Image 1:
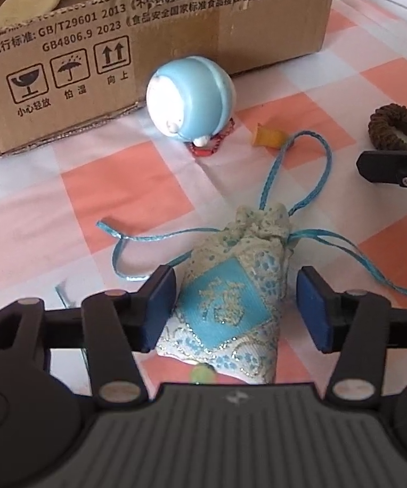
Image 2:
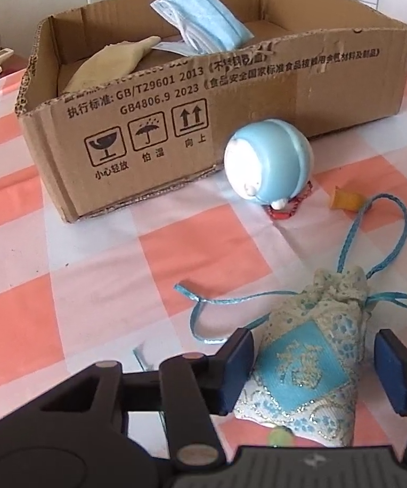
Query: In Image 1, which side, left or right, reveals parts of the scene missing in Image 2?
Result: right
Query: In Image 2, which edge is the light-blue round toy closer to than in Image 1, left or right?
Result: right
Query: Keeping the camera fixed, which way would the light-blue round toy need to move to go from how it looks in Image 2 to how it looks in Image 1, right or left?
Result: left
